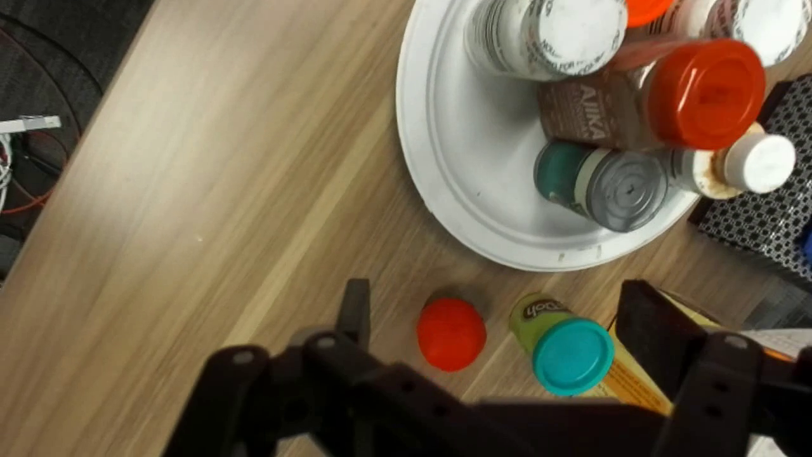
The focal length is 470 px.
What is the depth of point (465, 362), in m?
0.279
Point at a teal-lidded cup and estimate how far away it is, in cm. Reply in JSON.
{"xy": [565, 340], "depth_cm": 27.4}
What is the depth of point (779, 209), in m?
0.271
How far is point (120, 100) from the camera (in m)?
0.238
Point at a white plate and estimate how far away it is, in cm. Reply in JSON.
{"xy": [472, 135], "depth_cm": 27.7}
